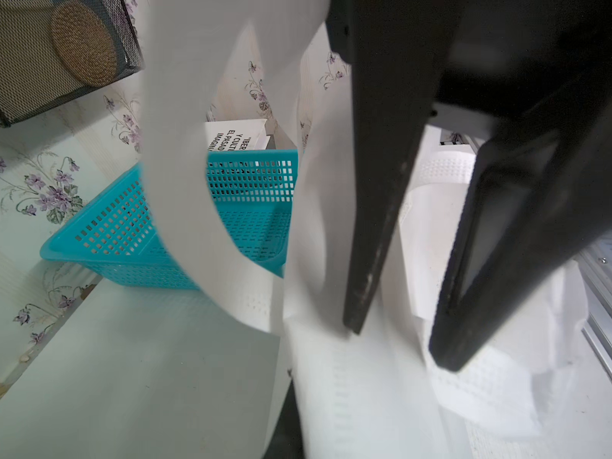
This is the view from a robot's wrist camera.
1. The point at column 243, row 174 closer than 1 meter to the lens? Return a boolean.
True
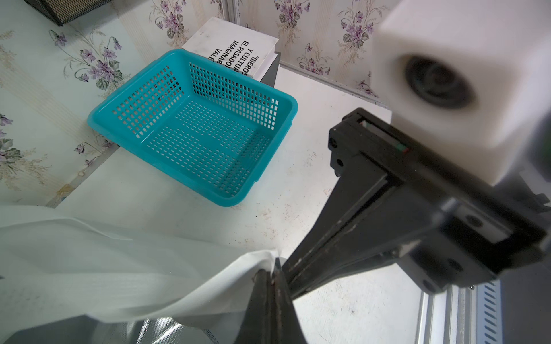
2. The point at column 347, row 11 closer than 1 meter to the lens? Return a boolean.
True
